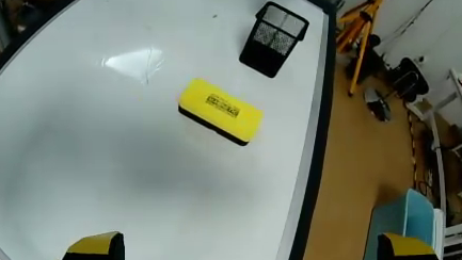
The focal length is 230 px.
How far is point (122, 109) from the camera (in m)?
0.270
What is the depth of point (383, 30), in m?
1.963
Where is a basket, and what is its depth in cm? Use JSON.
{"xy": [277, 31], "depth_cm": 30.1}
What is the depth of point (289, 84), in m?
0.393
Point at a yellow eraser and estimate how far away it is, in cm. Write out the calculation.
Position in the image: (206, 103)
Opposite edges: (183, 92), (257, 131)
Apparent size = √((257 - 183)² + (131 - 92)²) = 84 px
Physical size ≈ 11.3 cm
Distance from the camera = focal length · physical size / apparent size = 230 · 11.3 / 84 = 30.9 cm
